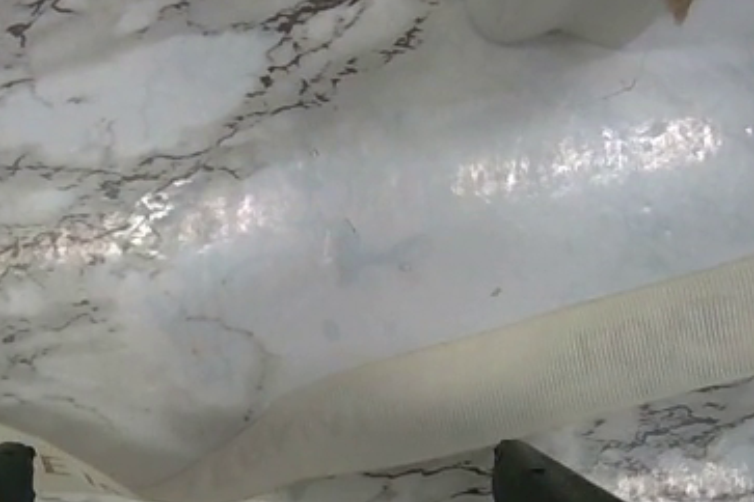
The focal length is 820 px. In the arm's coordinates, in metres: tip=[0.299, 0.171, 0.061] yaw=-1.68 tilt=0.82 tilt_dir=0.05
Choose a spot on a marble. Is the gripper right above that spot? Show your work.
Marble: pixel (136, 140)
Going straight down, the gripper lands at: (298, 425)
Gap right in the picture ≈ -0.038 m
Gap up in the picture ≈ 0.068 m
Picture right, in the arm's axes = (cos(yaw), sin(yaw)) = (cos(-1.68), sin(-1.68)) = (-0.109, -0.994)
Picture up, in the arm's axes = (-sin(yaw), cos(yaw)) = (0.994, -0.109)
Move = gap right * picture right + gap up * picture up = -0.038 * (-0.109, -0.994) + 0.068 * (0.994, -0.109) = (0.072, 0.030) m
Target = tip + move = (0.299, 0.171) + (0.072, 0.030) = (0.371, 0.201) m
Distance to move = sqrt(0.072^2 + 0.030^2) = 0.078 m
Lined up (within 0.02 m)? 0.078 >= 0.02, so no
